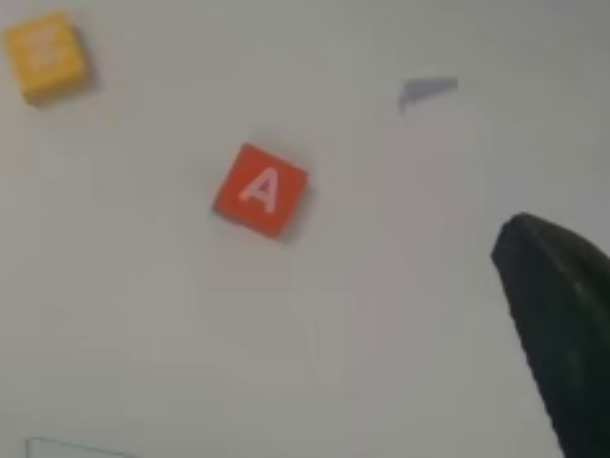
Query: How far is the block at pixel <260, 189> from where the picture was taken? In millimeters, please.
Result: 361 mm.
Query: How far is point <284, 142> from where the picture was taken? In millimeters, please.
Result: 383 mm.
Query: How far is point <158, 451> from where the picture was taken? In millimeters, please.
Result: 346 mm.
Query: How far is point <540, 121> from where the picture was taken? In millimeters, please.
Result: 408 mm.
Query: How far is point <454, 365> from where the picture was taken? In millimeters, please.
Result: 379 mm.
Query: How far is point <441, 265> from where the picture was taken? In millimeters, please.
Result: 386 mm.
